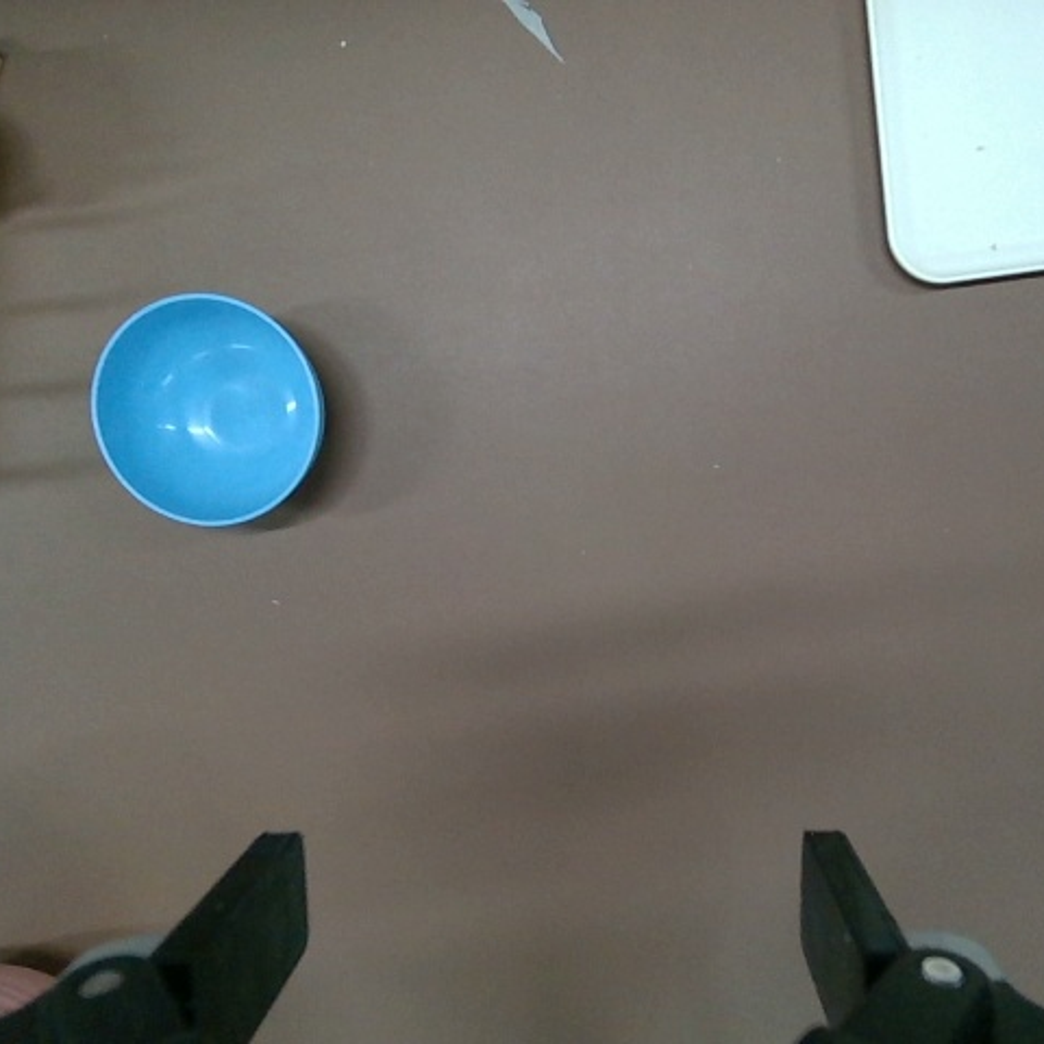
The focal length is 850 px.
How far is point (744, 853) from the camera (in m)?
0.573
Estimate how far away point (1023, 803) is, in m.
0.566
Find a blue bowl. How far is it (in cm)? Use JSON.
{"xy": [203, 392], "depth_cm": 52.2}
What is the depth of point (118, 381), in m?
0.491
